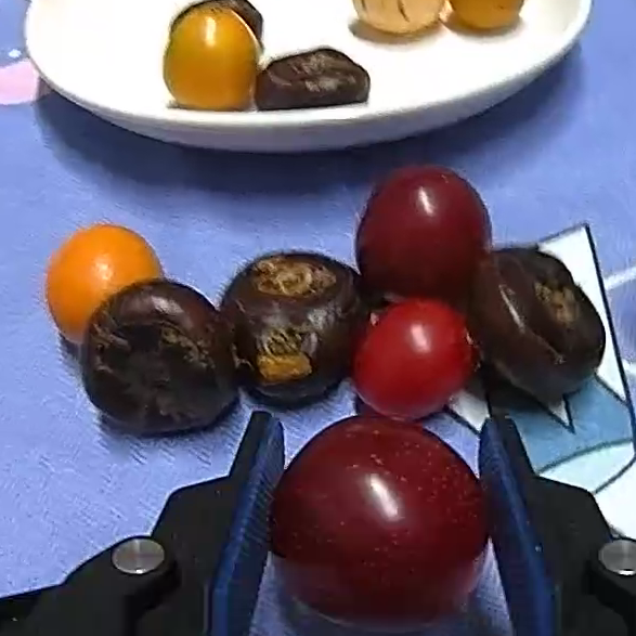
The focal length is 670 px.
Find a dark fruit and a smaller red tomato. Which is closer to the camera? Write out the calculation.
Dark fruit: at (378, 510), depth ≈ 9.9 cm
Smaller red tomato: at (415, 359), depth ≈ 15.8 cm
Compare the depths: 9.9 < 15.8
Closer to the camera: dark fruit
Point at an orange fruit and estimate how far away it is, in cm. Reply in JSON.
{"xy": [95, 261], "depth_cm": 17.0}
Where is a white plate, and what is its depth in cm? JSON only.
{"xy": [102, 16], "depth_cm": 28.7}
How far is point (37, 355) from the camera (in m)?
0.184
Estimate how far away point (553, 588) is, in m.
0.075
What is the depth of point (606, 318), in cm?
19.4
